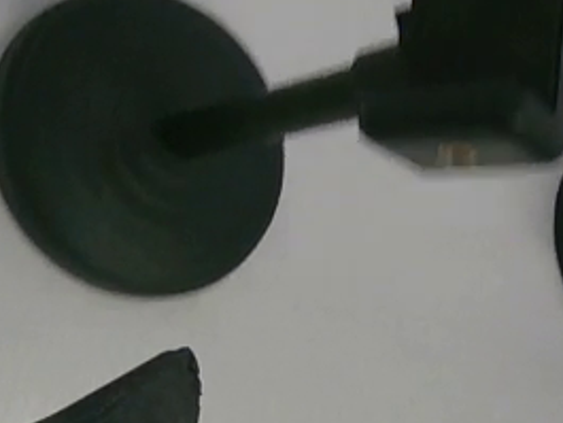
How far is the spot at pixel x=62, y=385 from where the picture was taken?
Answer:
11.6 inches
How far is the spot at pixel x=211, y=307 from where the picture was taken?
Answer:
13.2 inches
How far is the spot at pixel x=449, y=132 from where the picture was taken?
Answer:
6.1 inches
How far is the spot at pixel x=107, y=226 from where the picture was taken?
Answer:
11.6 inches
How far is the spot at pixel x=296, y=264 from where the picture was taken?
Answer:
14.4 inches
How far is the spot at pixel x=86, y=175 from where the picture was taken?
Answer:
11.4 inches
